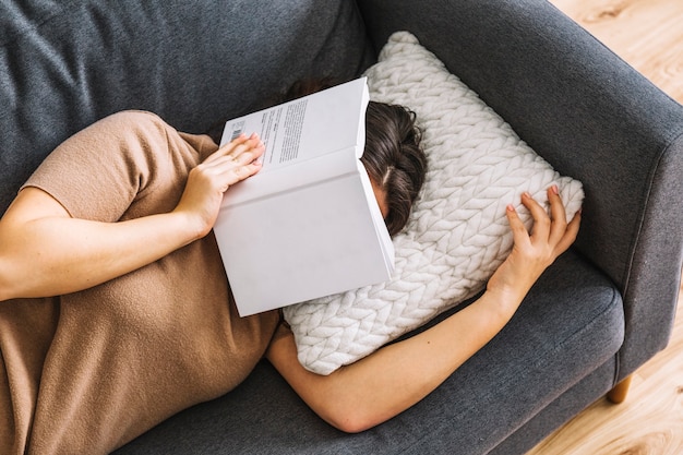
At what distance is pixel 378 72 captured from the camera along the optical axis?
137 cm

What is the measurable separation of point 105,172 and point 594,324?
753mm

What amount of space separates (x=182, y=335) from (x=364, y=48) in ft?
2.25

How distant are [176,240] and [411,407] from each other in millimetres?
419

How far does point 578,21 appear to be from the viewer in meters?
2.07

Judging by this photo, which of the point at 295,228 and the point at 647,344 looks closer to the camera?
the point at 295,228

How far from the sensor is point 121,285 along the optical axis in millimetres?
1108

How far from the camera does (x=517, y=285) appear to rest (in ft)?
3.77

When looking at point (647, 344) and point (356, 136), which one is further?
point (647, 344)

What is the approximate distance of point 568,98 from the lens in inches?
44.9

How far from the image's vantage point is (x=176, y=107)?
134 centimetres

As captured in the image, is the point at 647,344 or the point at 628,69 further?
the point at 647,344

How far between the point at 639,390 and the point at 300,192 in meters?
0.82

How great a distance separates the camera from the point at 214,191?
1.11m

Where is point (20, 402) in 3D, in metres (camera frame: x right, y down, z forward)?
(-0.46, 0.25, 1.10)

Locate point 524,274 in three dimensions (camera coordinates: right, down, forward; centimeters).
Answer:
(27, 7, 115)

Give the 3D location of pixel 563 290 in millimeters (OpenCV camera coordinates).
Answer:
(345, 98, 1207)

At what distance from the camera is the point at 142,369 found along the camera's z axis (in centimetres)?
114

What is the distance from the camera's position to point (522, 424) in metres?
1.21

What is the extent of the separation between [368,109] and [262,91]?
0.27 m

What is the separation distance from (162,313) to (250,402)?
0.20 metres
